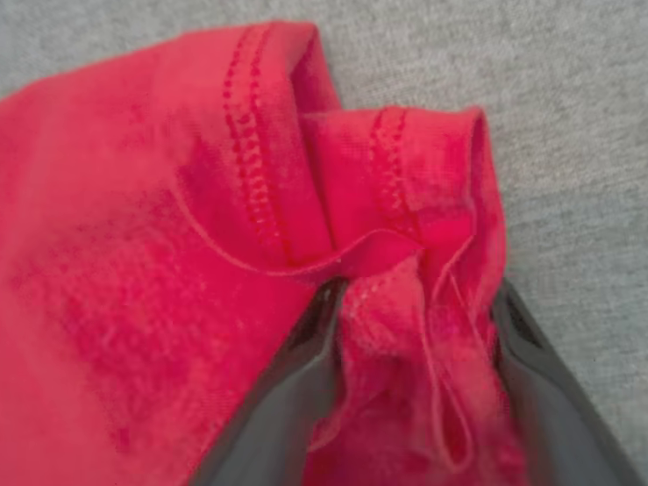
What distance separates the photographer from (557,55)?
8.0 centimetres

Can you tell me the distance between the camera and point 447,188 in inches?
3.27

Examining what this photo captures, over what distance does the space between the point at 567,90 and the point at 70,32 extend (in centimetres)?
11.4

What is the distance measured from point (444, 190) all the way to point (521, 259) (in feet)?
0.072

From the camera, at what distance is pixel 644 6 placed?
7.4 cm

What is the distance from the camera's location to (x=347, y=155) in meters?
0.089

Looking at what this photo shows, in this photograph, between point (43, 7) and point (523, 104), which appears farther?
point (43, 7)

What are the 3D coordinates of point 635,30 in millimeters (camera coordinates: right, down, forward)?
(60, -42, 75)

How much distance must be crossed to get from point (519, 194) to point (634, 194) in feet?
0.074

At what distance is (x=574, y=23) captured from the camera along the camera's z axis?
0.258 ft

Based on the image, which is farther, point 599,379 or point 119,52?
point 119,52

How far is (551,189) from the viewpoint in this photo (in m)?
0.082

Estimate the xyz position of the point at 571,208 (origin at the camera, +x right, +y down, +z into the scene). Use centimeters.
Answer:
(5.0, -0.7, 8.1)

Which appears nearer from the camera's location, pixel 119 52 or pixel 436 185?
pixel 436 185

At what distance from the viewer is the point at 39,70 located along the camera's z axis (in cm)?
11.6

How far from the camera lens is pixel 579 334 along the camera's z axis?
0.083 metres

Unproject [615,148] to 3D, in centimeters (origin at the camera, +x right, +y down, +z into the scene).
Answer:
(5.7, -1.9, 7.8)

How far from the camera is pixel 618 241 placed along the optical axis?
0.079 m

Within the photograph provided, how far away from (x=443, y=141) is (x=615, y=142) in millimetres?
34
